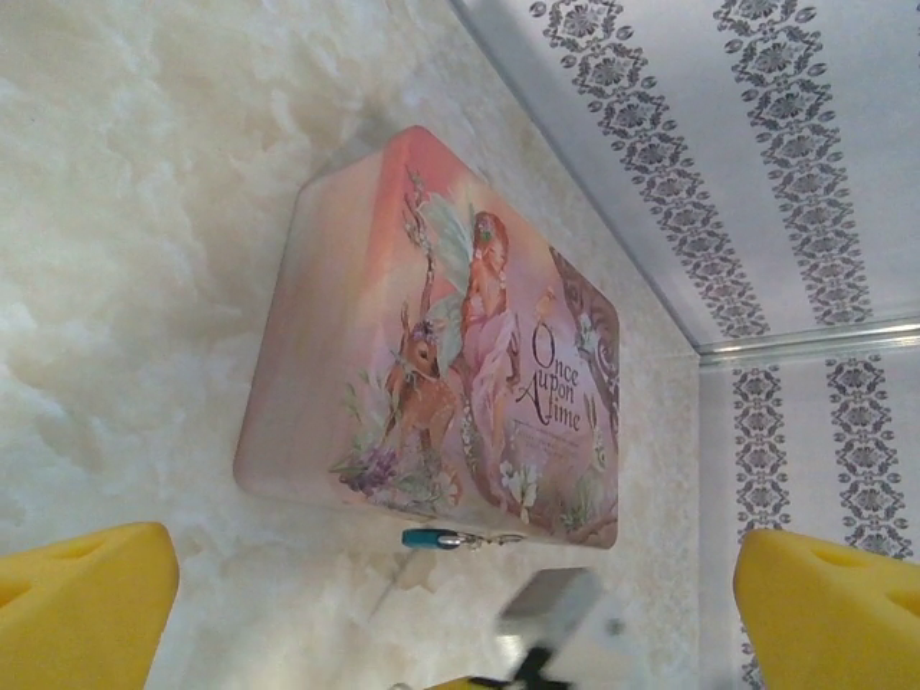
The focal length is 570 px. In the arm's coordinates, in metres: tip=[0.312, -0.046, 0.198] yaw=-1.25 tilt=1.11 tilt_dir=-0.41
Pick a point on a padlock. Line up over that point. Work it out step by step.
Padlock: pixel (433, 539)
Going straight down, the gripper lands at: (40, 525)
Gap right in the picture ≈ 0.184 m
Gap up in the picture ≈ -0.010 m
Picture right, in the arm's axes = (cos(yaw), sin(yaw)) = (cos(-1.25), sin(-1.25)) = (0.315, -0.949)
Picture up, in the arm's axes = (-sin(yaw), cos(yaw)) = (0.949, 0.315)
Move = gap right × picture right + gap up × picture up = 0.184 × (0.315, -0.949) + (-0.010) × (0.949, 0.315) = (0.048, -0.178) m
Goal = tip + move = (0.312, -0.046) + (0.048, -0.178) = (0.360, -0.224) m
Length of the move = √(0.048² + (-0.178)²) = 0.184 m
Lined up to begin with (within 0.02 m)? 0.184 ≥ 0.02, so no
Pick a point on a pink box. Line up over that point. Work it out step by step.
Pink box: pixel (447, 347)
Going straight down, the gripper lands at: (40, 525)
Gap right in the picture ≈ 0.121 m
Gap up in the picture ≈ 0.080 m
Picture right, in the arm's axes = (cos(yaw), sin(yaw)) = (cos(-1.25), sin(-1.25)) = (0.315, -0.949)
Picture up, in the arm's axes = (-sin(yaw), cos(yaw)) = (0.949, 0.315)
Move = gap right × picture right + gap up × picture up = 0.121 × (0.315, -0.949) + 0.080 × (0.949, 0.315) = (0.114, -0.090) m
Goal = tip + move = (0.312, -0.046) + (0.114, -0.090) = (0.426, -0.136) m
Length of the move = √(0.114² + (-0.090)²) = 0.145 m
Lined up to begin with (within 0.02 m)? 0.145 ≥ 0.02, so no
